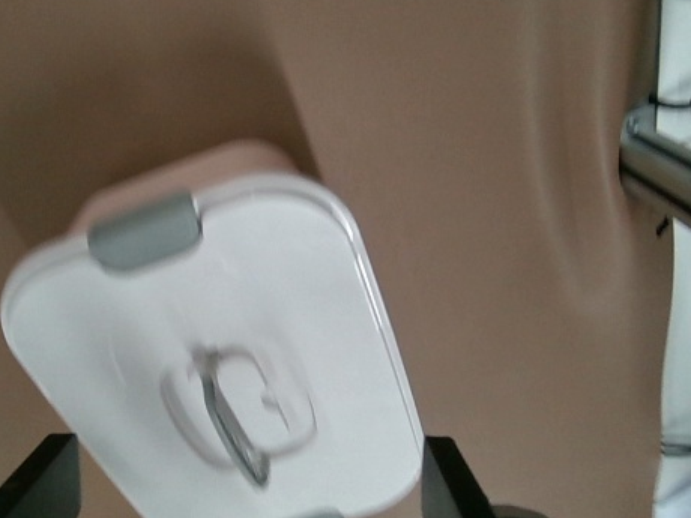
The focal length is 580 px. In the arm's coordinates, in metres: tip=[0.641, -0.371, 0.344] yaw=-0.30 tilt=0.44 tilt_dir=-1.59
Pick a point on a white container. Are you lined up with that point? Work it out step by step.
White container: pixel (203, 332)
Going straight down, the gripper lands at: (222, 191)
Gap right in the picture ≈ -0.020 m
Gap up in the picture ≈ -0.100 m
Picture right, in the arm's axes = (cos(yaw), sin(yaw)) = (cos(-0.30), sin(-0.30)) = (0.955, -0.296)
Picture up, in the arm's axes = (-sin(yaw), cos(yaw)) = (0.296, 0.955)
Move = gap right × picture right + gap up × picture up = -0.020 × (0.955, -0.296) + (-0.100) × (0.296, 0.955) = (-0.049, -0.090) m
Goal = tip + move = (0.641, -0.371) + (-0.049, -0.090) = (0.592, -0.461) m
Distance to move = √((-0.049)² + (-0.090)²) = 0.102 m
Lined up (within 0.02 m)? 0.102 ≥ 0.02, so no
